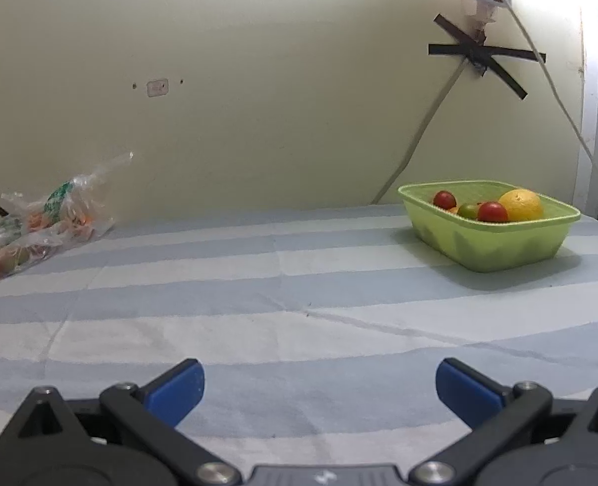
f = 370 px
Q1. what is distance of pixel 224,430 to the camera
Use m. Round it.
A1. 0.18 meters

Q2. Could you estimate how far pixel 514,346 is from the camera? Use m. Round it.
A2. 0.22 meters

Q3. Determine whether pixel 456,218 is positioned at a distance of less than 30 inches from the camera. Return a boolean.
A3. true

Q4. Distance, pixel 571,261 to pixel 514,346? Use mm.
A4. 186 millimeters

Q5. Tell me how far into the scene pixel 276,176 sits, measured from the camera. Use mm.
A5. 570 millimeters

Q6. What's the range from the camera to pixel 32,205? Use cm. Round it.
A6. 49 centimeters

